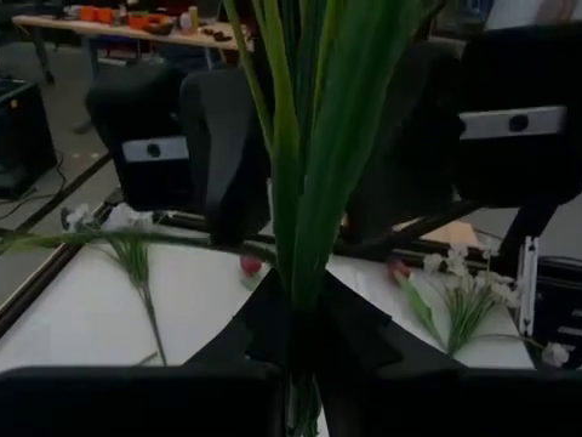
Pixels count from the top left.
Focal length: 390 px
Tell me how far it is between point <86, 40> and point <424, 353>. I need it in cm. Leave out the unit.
348
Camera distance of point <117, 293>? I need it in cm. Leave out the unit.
58
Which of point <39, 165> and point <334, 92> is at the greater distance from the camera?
point <39, 165>
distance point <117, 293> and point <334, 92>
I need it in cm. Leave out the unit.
59
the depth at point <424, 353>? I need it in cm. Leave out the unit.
6
